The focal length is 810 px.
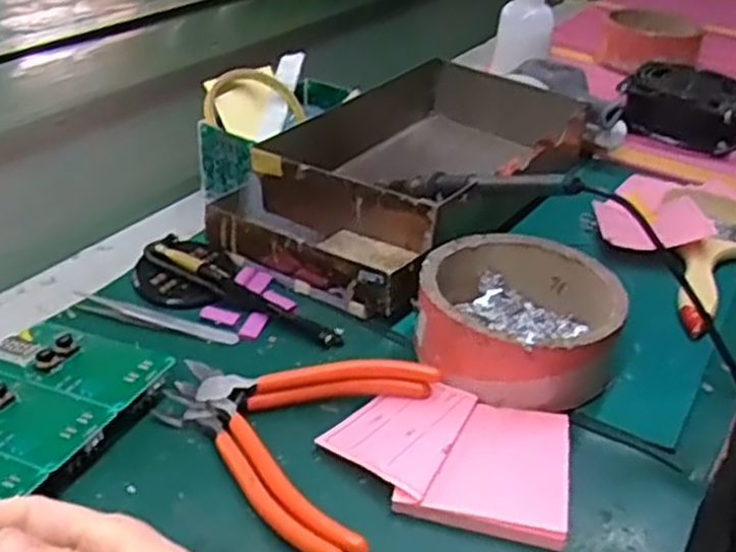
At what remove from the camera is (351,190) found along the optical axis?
554 millimetres

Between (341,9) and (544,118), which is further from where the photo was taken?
(341,9)

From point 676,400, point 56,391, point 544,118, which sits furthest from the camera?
point 544,118

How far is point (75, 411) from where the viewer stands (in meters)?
0.425

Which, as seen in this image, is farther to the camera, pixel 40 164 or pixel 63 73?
pixel 63 73

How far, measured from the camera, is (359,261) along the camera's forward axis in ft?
1.743

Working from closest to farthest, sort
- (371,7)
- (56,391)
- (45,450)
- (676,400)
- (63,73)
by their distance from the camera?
(45,450) < (56,391) < (676,400) < (63,73) < (371,7)

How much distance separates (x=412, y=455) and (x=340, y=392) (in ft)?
0.205

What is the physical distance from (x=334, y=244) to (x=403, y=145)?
0.680ft

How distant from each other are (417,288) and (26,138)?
456 millimetres

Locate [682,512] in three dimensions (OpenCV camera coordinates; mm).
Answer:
(158, 119, 408)

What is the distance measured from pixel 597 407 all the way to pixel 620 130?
0.346 m

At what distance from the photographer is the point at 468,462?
420 mm

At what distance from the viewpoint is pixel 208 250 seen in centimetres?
57.9

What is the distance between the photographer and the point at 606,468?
43.9 cm

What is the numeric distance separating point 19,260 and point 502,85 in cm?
42.5

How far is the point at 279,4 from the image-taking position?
1.247 m

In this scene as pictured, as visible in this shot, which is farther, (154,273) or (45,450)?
(154,273)

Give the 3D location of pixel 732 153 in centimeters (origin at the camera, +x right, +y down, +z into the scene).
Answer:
(34.9, -11.7, 77.6)

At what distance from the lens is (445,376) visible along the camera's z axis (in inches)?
18.64

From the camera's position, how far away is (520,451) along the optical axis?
42.7cm

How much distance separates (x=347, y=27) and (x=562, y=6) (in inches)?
17.56

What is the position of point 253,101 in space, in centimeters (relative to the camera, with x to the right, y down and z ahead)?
(-9.5, -14.4, 66.9)
